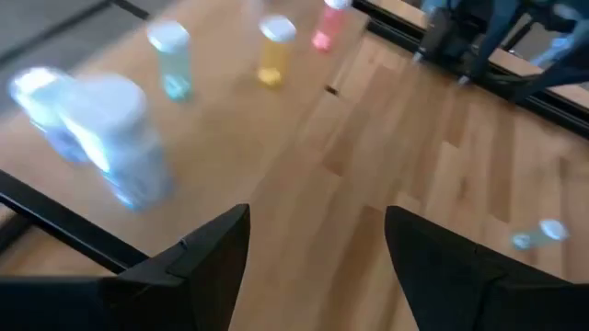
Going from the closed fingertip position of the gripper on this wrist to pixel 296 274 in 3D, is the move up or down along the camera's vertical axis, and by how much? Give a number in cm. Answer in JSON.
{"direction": "down", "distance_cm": 10.9}

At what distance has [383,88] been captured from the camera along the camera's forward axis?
559 mm

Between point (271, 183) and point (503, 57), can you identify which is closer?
point (271, 183)

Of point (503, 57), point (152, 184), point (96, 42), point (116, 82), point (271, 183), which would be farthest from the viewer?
point (96, 42)

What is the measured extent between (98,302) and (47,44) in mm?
1969

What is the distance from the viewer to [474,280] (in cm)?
6.2

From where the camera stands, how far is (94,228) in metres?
0.201

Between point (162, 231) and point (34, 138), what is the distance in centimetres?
12.4

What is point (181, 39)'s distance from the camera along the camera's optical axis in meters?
0.221

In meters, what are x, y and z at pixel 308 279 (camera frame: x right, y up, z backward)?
(0.014, -0.134, -0.357)

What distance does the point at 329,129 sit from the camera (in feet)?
1.579

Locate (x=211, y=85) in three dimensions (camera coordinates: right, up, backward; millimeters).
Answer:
(-82, 78, -284)

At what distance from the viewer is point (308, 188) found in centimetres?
41.9

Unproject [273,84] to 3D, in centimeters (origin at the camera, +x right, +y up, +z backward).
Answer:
(-2.3, 8.4, -29.8)

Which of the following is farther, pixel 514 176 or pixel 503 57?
pixel 503 57

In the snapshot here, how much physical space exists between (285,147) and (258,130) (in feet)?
0.098

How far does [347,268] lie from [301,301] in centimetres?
7.1

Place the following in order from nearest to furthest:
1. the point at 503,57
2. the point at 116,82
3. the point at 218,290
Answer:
the point at 218,290, the point at 116,82, the point at 503,57

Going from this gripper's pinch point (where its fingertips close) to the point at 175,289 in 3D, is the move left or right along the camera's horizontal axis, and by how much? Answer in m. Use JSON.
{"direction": "left", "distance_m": 0.031}

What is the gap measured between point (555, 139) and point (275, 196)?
583 mm

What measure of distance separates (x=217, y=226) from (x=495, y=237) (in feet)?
1.595

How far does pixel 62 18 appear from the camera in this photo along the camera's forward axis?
5.122 ft

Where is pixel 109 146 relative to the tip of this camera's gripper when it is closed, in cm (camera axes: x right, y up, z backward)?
(-10.7, 3.0, -4.5)

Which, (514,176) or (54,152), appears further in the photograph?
(514,176)

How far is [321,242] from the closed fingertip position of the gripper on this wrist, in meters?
0.285

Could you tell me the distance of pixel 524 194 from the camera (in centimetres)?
49.6

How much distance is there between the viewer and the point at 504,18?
30.4 cm
